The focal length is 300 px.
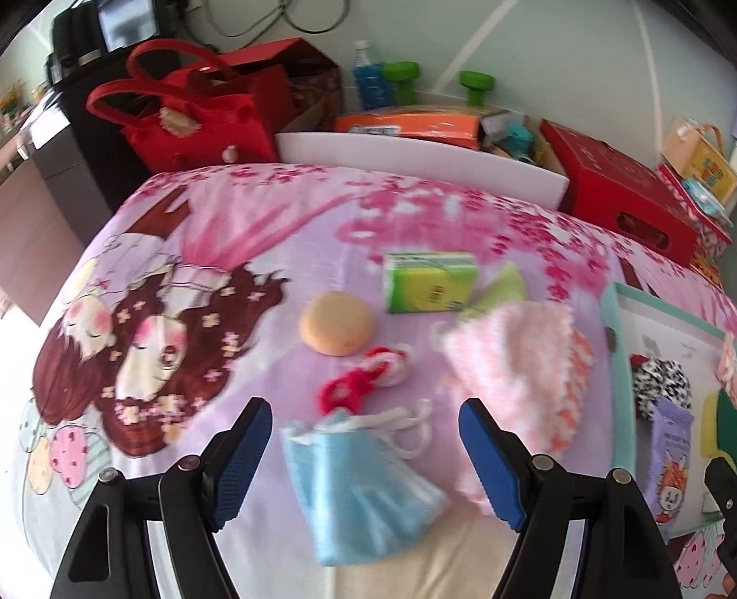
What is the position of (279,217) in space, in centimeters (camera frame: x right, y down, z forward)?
(-9.4, -8.8, 30.5)

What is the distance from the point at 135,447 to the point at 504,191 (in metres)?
0.482

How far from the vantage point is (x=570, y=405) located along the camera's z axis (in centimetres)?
15.6

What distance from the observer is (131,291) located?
0.781ft

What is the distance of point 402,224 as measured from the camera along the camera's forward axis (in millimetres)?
294

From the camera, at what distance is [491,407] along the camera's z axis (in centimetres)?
15.6

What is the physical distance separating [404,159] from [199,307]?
30.2 centimetres

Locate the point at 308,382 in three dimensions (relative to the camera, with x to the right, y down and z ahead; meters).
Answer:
(-0.040, 0.055, 0.194)

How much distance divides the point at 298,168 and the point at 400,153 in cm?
13.6

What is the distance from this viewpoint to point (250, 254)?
0.891 feet

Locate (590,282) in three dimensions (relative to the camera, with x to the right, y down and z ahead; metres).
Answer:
(0.232, -0.023, 0.255)

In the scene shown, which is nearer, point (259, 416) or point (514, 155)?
point (259, 416)

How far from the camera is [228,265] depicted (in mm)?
264

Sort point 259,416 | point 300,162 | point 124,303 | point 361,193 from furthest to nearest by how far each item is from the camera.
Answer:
point 300,162 > point 361,193 > point 124,303 > point 259,416

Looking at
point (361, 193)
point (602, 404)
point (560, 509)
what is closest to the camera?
point (560, 509)

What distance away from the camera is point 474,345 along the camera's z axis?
178mm

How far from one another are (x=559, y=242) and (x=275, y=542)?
37.5 centimetres

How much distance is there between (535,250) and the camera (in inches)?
10.94

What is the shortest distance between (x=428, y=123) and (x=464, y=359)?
321mm

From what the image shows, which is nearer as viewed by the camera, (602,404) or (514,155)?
(602,404)

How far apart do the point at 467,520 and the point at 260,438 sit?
0.444 ft

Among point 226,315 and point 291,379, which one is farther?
point 226,315

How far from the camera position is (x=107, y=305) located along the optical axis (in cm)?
22.3
